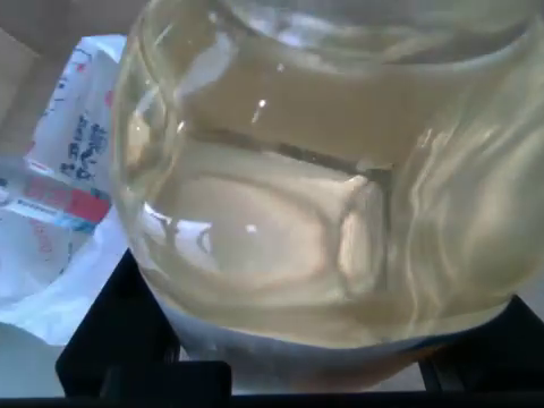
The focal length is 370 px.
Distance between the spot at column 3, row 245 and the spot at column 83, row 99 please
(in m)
Approx. 0.200 meters
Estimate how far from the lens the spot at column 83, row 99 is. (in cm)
Approx. 45.6 centimeters
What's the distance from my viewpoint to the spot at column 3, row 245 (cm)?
Approx. 39.7 centimeters
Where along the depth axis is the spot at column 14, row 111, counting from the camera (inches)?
Approx. 30.2 inches
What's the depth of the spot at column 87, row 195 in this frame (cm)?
Approx. 42.0 centimeters
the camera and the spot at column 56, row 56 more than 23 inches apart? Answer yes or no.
Yes
